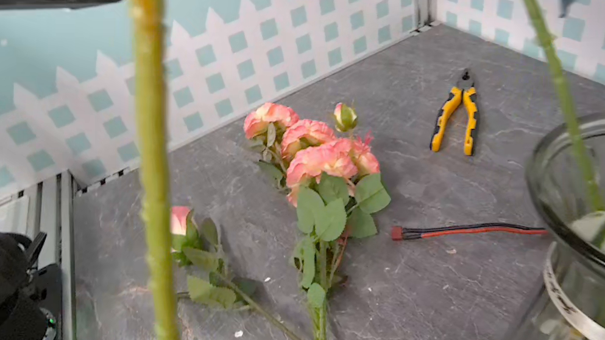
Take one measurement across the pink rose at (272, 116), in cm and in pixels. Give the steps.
Real size: about 6.7 cm
Edge pixels: (244, 124), (292, 111)
Apparent size = sqrt((292 - 244)^2 + (124 - 111)^2) = 50 px
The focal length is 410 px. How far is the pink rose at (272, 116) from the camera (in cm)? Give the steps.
Depth = focal length * real size / apparent size = 410 * 6.7 / 50 = 54.9 cm
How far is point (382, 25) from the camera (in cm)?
83.4
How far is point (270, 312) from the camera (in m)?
0.406
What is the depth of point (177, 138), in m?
0.743
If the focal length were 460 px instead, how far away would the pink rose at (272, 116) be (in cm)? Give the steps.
Depth = focal length * real size / apparent size = 460 * 6.7 / 50 = 61.6 cm
